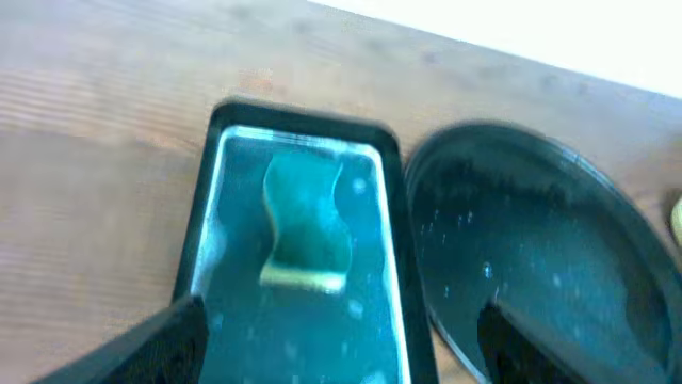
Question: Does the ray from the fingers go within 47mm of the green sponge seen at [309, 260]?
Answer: No.

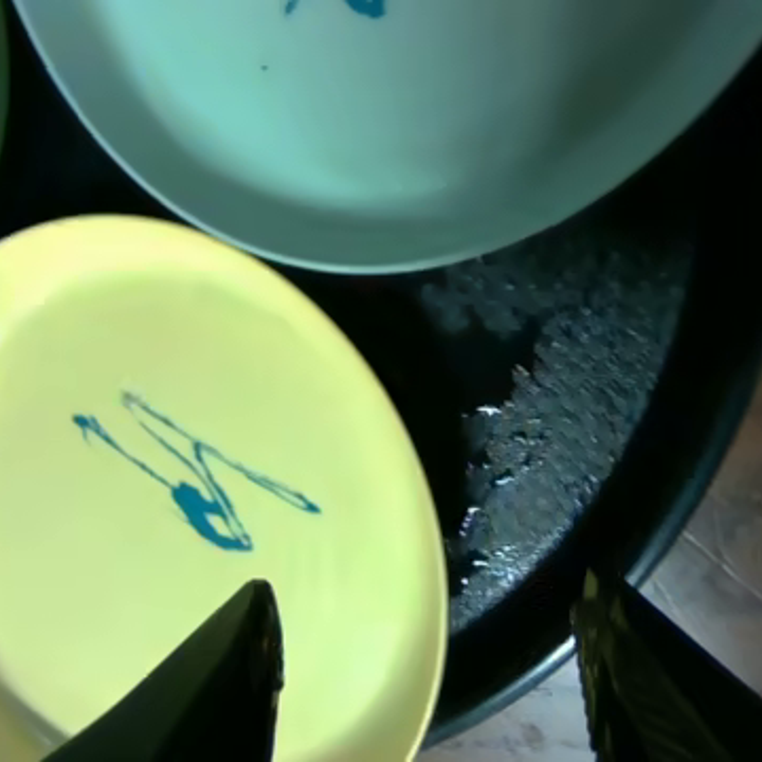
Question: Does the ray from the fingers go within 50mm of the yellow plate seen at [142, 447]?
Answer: No.

